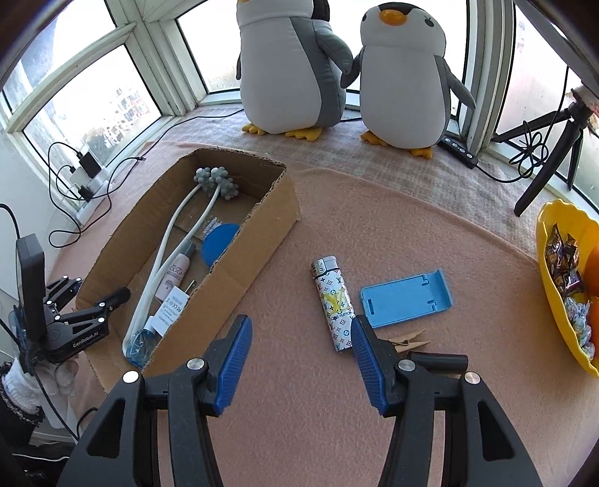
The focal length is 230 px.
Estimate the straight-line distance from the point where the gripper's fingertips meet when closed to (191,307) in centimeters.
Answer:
7.8

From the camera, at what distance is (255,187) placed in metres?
0.247

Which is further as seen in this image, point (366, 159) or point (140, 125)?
point (140, 125)

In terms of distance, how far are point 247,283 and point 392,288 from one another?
12.7 centimetres

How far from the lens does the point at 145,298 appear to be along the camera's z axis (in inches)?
7.67

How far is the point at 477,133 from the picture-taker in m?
0.219

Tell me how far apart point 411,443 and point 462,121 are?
0.397 meters

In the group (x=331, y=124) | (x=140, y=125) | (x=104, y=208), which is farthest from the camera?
(x=140, y=125)

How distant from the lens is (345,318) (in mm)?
174

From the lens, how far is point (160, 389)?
6.1 centimetres

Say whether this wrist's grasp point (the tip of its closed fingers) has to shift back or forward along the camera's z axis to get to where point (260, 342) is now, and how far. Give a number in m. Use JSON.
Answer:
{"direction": "forward", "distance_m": 0.058}

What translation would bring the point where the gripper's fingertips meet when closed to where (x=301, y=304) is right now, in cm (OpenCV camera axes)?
(0.0, 0.2, 6.8)

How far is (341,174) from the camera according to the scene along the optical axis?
0.861ft

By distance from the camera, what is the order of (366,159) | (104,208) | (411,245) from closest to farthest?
(411,245), (366,159), (104,208)

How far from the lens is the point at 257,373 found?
0.174 m

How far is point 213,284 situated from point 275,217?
0.078 meters

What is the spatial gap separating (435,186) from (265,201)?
20.5 centimetres

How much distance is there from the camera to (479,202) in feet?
0.701

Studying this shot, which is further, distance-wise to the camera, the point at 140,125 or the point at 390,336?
the point at 140,125

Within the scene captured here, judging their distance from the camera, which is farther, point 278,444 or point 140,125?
point 140,125

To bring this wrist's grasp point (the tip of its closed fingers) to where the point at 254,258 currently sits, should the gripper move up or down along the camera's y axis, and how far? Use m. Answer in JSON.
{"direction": "up", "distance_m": 0.038}

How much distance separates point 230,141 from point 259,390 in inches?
15.19

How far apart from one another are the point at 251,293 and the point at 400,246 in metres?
0.148

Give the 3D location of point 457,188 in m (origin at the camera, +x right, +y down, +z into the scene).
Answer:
(0.193, -0.088, 0.227)

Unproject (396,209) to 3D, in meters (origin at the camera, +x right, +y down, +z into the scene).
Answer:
(0.101, -0.053, 0.225)

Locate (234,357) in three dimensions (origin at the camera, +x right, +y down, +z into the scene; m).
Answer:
(-0.027, 0.039, 0.085)

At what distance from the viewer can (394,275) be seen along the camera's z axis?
19.3 cm
